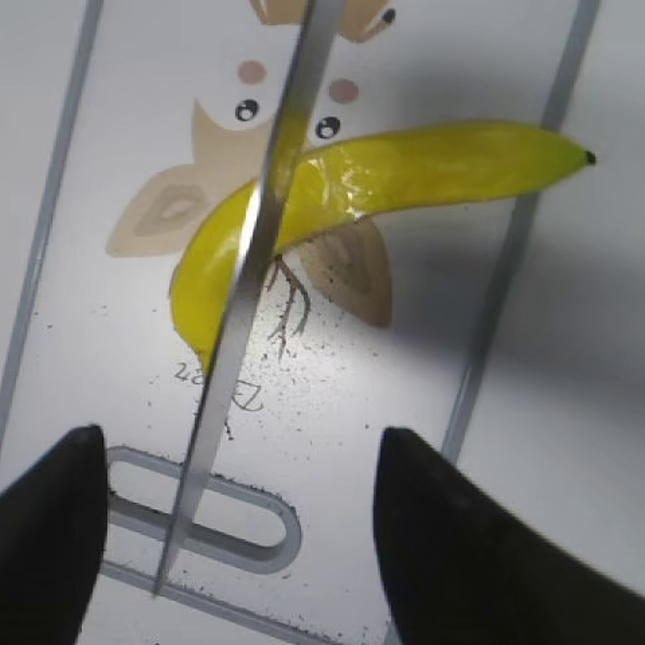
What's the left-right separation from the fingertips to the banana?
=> Something like 0.046m right.
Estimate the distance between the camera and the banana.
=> It's 0.263m away.
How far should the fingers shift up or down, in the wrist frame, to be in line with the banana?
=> Around 0.026m up, I think.
